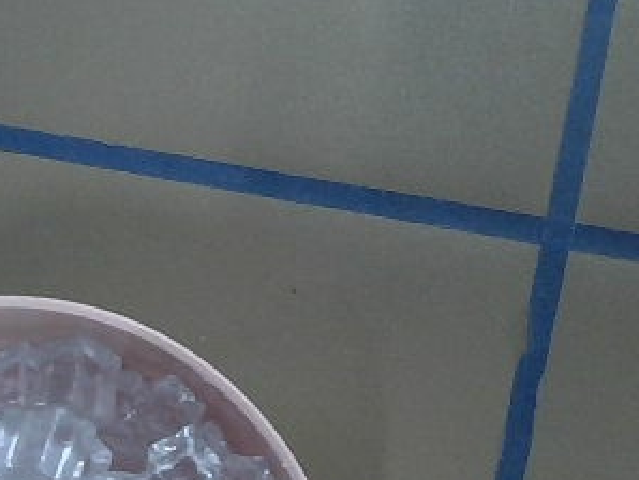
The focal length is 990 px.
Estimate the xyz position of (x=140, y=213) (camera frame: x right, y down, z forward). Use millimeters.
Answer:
(-69, -10, 379)

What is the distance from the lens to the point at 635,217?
0.37 m

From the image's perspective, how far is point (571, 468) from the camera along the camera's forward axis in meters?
0.36

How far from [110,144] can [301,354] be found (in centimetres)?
11.0

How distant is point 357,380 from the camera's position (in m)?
0.36

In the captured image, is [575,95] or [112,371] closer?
[112,371]

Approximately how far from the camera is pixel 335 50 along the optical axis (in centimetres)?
38.2

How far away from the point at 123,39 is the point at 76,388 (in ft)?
0.48

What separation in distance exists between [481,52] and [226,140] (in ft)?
0.33

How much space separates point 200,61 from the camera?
0.39m

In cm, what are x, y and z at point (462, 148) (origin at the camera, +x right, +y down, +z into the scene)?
(5.3, -3.4, 37.3)

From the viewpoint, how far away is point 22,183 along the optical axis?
385mm

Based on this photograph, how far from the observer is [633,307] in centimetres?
36.2

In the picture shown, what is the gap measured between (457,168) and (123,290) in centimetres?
13.4

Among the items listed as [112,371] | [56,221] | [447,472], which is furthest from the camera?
[56,221]

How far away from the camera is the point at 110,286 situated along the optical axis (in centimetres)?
37.7

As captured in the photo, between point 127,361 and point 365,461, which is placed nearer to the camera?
point 127,361

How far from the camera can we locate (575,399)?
0.36 m

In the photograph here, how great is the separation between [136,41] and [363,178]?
4.11 inches

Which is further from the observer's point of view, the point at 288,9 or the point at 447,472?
the point at 288,9

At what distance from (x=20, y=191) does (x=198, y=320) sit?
0.287 ft

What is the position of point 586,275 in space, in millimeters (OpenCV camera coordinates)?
(96, 13, 364)

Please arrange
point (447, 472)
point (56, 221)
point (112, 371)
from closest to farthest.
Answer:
point (112, 371) → point (447, 472) → point (56, 221)
